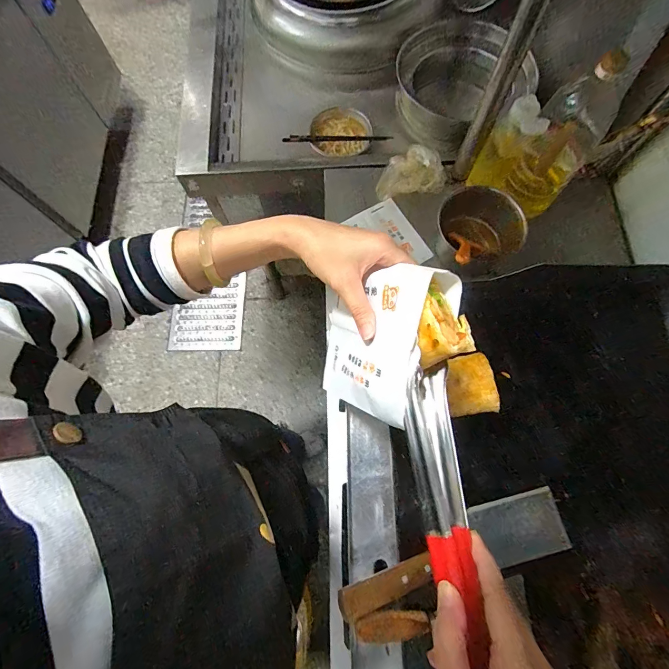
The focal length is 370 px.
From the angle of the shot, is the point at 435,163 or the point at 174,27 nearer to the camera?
the point at 435,163

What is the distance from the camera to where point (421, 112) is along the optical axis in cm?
83.0

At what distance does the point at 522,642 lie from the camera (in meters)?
0.20

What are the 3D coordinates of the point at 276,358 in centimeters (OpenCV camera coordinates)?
(-22.8, 9.6, 143.8)

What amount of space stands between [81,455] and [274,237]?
8.51 inches

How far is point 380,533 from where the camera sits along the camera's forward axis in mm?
444

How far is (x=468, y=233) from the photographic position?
2.288 ft

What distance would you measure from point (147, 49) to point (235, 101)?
71.67 inches

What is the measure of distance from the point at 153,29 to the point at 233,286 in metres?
1.71

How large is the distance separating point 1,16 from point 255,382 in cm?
147.5

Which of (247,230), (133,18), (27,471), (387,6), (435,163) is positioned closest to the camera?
(27,471)

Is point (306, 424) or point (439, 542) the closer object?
point (439, 542)

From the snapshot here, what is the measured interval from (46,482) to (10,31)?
5.821 feet

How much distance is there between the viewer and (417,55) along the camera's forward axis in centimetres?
88.8

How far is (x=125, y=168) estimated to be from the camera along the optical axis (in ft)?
5.67

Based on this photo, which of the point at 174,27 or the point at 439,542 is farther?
the point at 174,27

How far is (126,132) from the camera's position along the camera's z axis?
1.71 m

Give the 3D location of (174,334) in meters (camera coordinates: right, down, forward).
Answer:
(-0.649, -0.001, 1.484)

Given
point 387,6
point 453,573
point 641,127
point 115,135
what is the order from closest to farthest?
1. point 453,573
2. point 641,127
3. point 387,6
4. point 115,135

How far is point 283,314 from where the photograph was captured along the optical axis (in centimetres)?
150.5

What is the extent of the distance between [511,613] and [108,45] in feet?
9.66

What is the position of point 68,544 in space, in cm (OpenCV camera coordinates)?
(-13.0, 10.2, 17.9)

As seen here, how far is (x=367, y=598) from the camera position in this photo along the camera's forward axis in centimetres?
35.8
